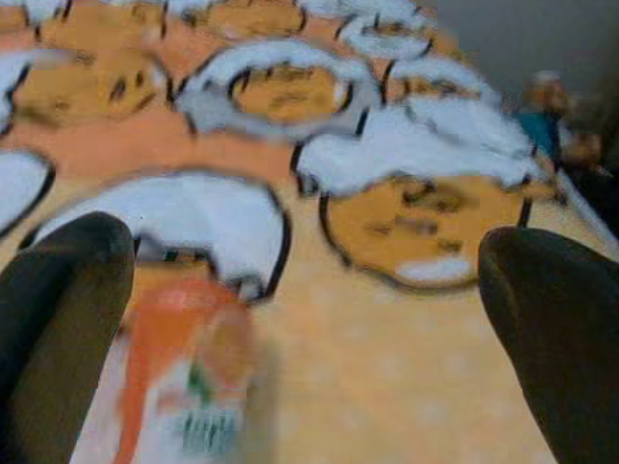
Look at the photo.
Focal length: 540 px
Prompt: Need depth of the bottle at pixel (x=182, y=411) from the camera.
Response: 18.1 cm

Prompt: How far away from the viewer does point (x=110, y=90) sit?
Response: 43.6 cm

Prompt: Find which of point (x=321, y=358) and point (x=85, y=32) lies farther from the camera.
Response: point (x=85, y=32)

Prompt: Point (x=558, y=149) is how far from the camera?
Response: 101.1 cm

